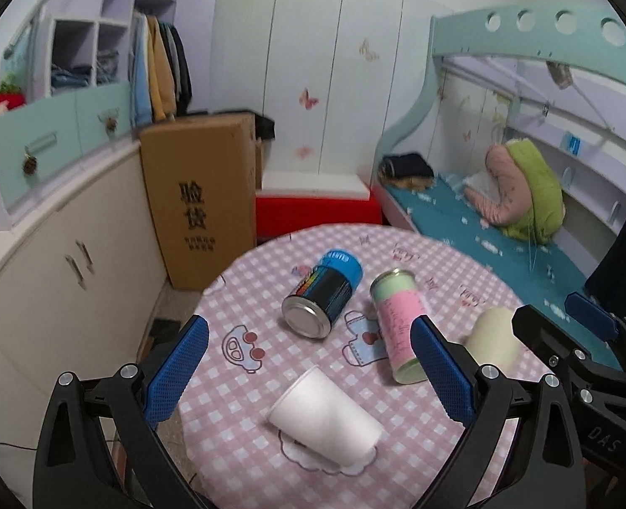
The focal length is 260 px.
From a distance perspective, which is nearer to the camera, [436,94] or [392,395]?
[392,395]

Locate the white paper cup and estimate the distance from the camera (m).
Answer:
[325,422], 0.169 m

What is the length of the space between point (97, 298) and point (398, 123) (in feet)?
5.988

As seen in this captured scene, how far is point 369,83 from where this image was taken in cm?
131.8

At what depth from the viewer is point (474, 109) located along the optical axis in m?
1.409

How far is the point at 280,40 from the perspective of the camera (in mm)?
1099

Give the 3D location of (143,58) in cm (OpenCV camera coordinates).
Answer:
(-70.6, -80.6, 65.0)

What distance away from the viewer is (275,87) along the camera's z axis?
50.52 inches

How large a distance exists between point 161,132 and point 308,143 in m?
0.986

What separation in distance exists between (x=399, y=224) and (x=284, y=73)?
1101mm

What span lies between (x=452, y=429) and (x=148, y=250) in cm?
118.7

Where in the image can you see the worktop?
(403,472)

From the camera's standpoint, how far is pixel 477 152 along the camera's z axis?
161.9 cm

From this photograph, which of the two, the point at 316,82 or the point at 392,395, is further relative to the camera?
the point at 316,82

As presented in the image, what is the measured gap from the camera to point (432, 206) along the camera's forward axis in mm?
1323

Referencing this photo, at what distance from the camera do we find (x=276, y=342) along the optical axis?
29.2 cm

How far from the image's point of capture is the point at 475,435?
41 millimetres

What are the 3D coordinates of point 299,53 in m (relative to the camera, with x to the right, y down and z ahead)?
(-0.075, -1.171, 1.166)

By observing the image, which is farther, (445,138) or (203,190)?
(445,138)
